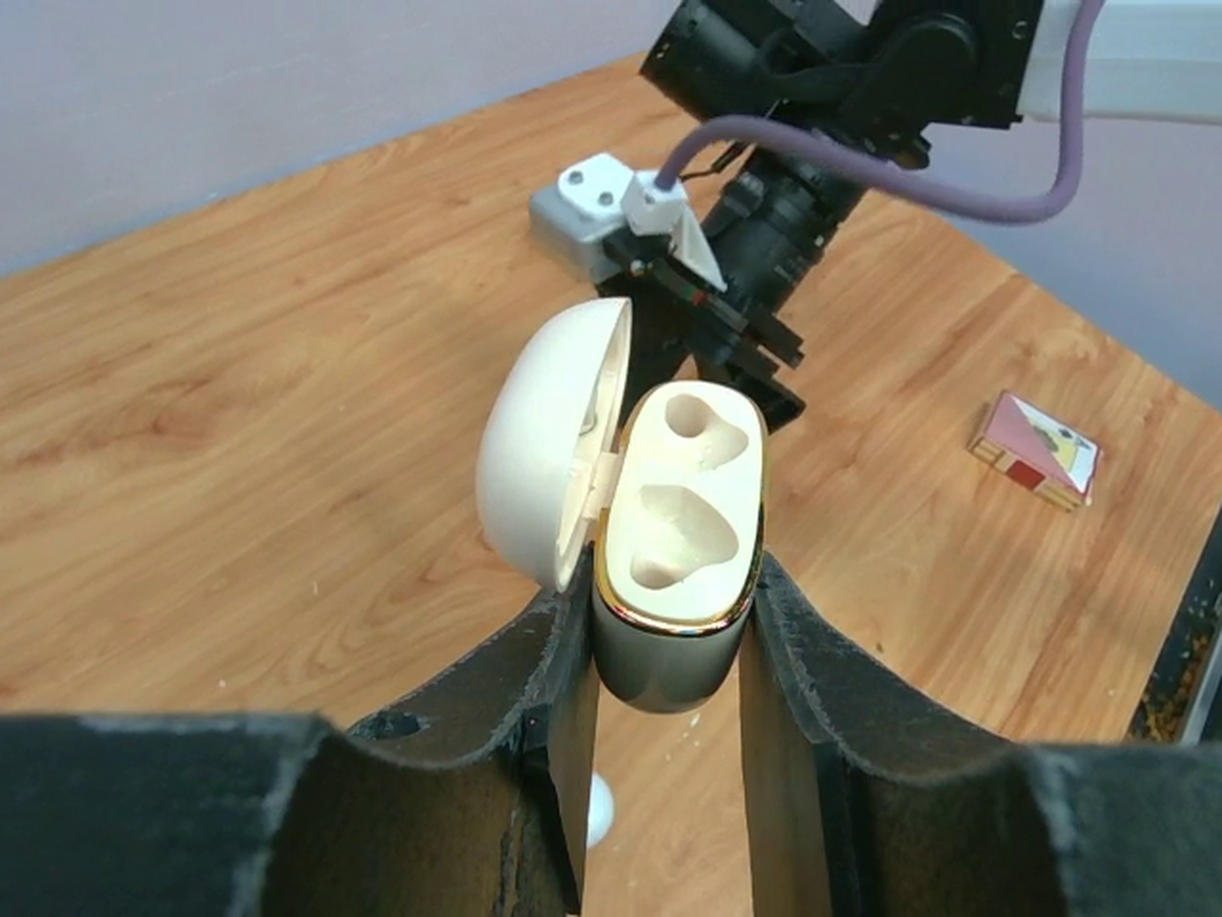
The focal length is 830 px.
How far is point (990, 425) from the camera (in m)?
0.64
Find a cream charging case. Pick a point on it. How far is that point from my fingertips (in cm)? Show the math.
Where the fingertips would meet: pixel (673, 563), depth ≈ 14.9 cm
Cream charging case: pixel (646, 488), depth ≈ 11.7 cm
Ahead = object depth − fingertip depth = 11.7 − 14.9 = -3.2 cm
Right of the fingertips ≈ -0.4 cm
Down from the fingertips ≈ -1.4 cm
Total distance = √(ahead² + right² + down²) = √((-3.2)² + (-0.4)² + (-1.4)²) = 3.5 cm
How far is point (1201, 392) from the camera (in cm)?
81.9
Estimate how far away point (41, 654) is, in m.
0.39
